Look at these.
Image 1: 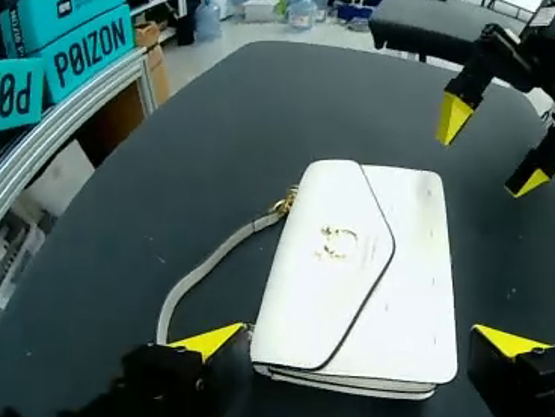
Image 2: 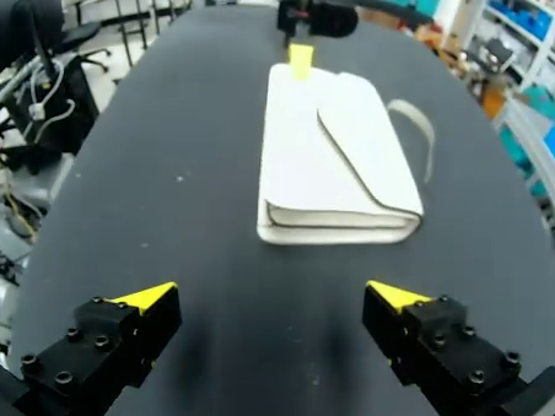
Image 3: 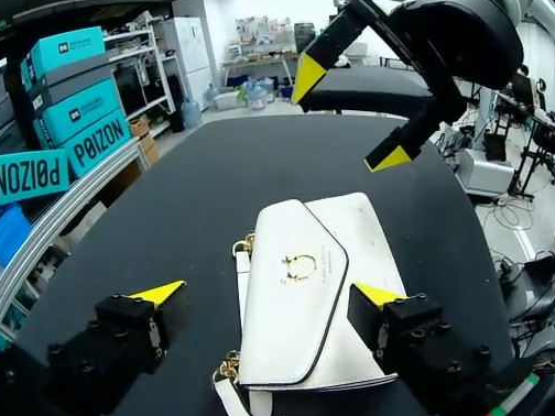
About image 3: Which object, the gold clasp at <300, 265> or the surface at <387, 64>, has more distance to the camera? Farther: the surface at <387, 64>
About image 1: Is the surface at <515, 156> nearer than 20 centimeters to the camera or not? No.
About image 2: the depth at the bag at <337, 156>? Roughly 19 centimeters.
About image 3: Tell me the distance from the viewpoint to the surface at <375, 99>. Maybe 89 centimeters.
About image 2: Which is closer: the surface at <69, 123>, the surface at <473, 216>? That would be the surface at <473, 216>.
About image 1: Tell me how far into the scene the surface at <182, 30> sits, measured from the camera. Maybe 321 centimeters.
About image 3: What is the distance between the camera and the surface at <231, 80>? 417 centimeters, roughly.
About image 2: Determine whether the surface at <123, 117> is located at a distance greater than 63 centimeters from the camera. No.
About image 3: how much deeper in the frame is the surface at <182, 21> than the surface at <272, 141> Roughly 227 centimeters.
